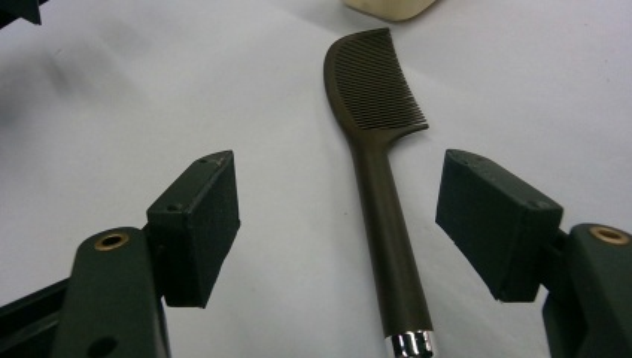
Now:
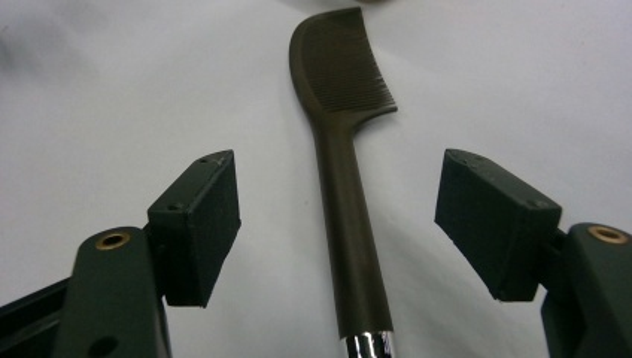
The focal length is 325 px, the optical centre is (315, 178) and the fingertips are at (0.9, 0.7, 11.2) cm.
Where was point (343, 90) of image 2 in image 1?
[377, 108]
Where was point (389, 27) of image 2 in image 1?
[417, 47]
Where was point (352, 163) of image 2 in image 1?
[388, 177]
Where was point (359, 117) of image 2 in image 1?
[393, 134]
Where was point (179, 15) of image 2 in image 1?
[217, 37]
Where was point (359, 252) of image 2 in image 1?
[400, 259]
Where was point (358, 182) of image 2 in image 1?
[395, 195]
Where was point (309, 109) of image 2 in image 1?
[345, 127]
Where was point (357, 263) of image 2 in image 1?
[398, 269]
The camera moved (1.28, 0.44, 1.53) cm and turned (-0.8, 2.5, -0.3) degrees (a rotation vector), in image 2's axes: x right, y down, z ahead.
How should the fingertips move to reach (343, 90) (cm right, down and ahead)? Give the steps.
In image 1: (377, 108)
Lens distortion: small
Without the rotation = (377, 108) rotated by (0.8, -2.5, 0.3) degrees = (363, 104)
Parallax in x = 363 - 343 = 20 px
Pixels from centre = 363 - 315 = 48 px
Depth = (focal length × move right - pixels from centre × move ahead) / parallax = (325 × 1.28 - 48 × 1.53) / 20 = (416 - 73.44) / 20 = 342.56 / 20 = 17.1 cm
Right of the camera = (x - centre x) × depth / focal length = (343 - 315) × 17.1 / 325 = 1.5 cm
Down from the camera = (y - centre y) × depth / focal length = (90 - 178) × 17.1 / 325 = -4.6 cm
From the fingertips = (right, down, depth) - fingertips = (1.5, -4.6, 17.1) - (0.9, 0.7, 11.2) = (0.6, -5.3, 5.9) cm
Between the fingers? no
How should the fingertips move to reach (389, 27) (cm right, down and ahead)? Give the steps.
In image 1: (417, 47)
Lens distortion: small
Without the rotation = (417, 47) rotated by (0.8, -2.5, 0.3) degrees = (403, 44)
Parallax in y = 44 - 27 = 17 px
Pixels from centre = 44 - 178 = -134 px
Depth = (focal length × move down - pixels from centre × move ahead) / parallax = (325 × 0.44 - (-134) × 1.53) / 17 = (143 - (-205.02)) / 17 = 348.02 / 17 = 20.5 cm
Right of the camera = (x - centre x) × depth / focal length = (389 - 315) × 20.5 / 325 = 4.7 cm
Down from the camera = (y - centre y) × depth / focal length = (27 - 178) × 20.5 / 325 = -9.5 cm
From the fingertips = (right, down, depth) - fingertips = (4.7, -9.5, 20.5) - (0.9, 0.7, 11.2) = (3.8, -10.2, 9.3) cm
Between the fingers? no
